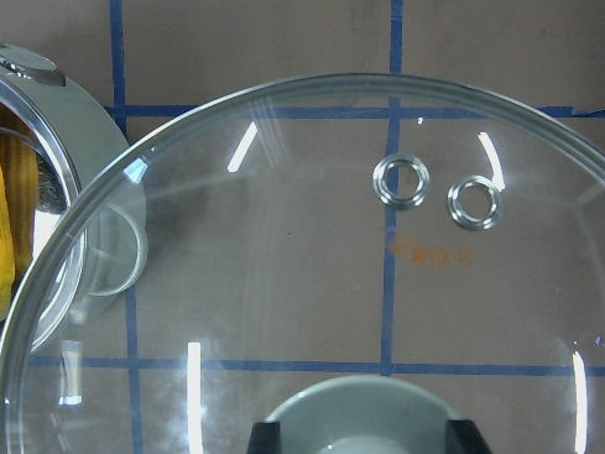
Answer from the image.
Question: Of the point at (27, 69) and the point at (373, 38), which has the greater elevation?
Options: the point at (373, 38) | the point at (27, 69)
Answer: the point at (27, 69)

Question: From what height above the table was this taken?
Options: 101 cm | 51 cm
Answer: 51 cm

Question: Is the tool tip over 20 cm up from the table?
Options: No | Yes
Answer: Yes

